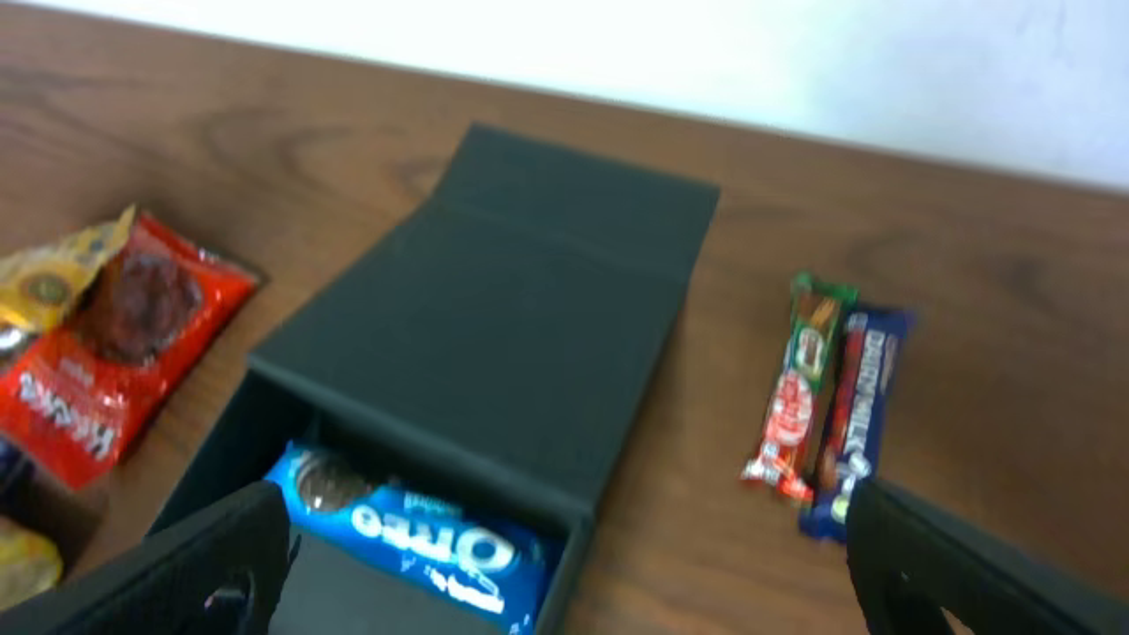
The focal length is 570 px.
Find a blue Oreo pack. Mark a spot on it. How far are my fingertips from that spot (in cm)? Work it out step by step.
Where the fingertips would meet: at (558, 524), depth ≈ 9.5 cm
Blue Oreo pack: at (468, 556), depth ≈ 29.2 cm
Ahead = object depth − fingertip depth = 29.2 − 9.5 = 19.7 cm
Right of the fingertips ≈ -4.6 cm
Down from the fingertips ≈ 8.9 cm
Straight-line distance = √(ahead² + right² + down²) = √(19.7² + (-4.6)² + 8.9²) = 22.1 cm
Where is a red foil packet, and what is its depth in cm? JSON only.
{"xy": [89, 385], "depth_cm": 36.6}
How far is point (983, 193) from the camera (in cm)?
38.3
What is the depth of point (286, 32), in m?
0.512
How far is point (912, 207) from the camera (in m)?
0.385
